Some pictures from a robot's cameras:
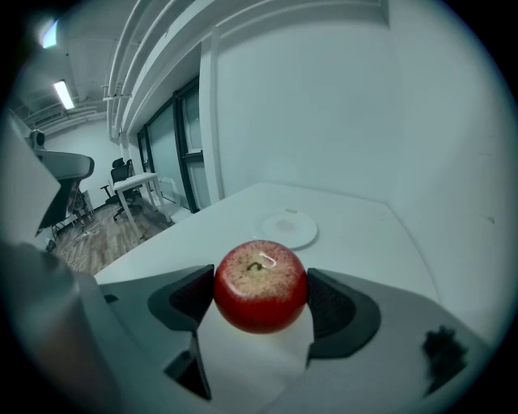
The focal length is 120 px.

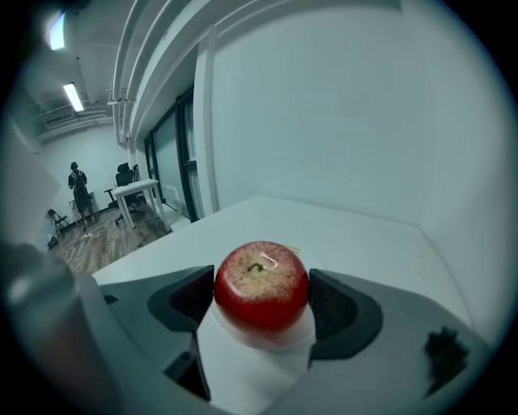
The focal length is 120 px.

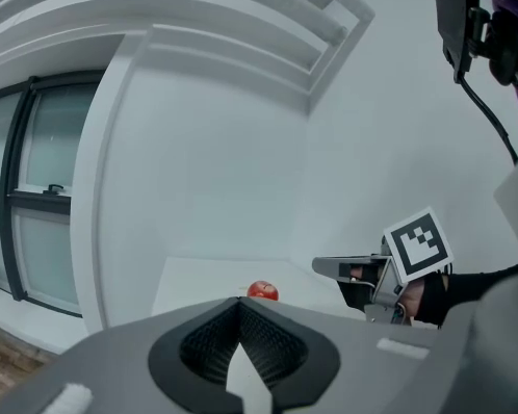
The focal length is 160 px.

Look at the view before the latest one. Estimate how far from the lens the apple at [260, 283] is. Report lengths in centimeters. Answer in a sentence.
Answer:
By my estimate, the apple at [260, 283] is 7.2 cm from the camera.
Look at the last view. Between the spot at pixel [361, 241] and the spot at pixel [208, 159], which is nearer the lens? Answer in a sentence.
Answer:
For the spot at pixel [208, 159] versus the spot at pixel [361, 241], closer to the camera is the spot at pixel [361, 241].
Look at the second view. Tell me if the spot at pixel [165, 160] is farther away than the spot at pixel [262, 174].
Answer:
yes
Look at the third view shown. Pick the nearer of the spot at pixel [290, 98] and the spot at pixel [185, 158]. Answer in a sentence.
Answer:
Between the spot at pixel [290, 98] and the spot at pixel [185, 158], the one more in the foreground is the spot at pixel [185, 158].
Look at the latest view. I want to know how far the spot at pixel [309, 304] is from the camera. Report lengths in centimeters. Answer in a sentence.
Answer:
The depth of the spot at pixel [309, 304] is 44.1 cm.
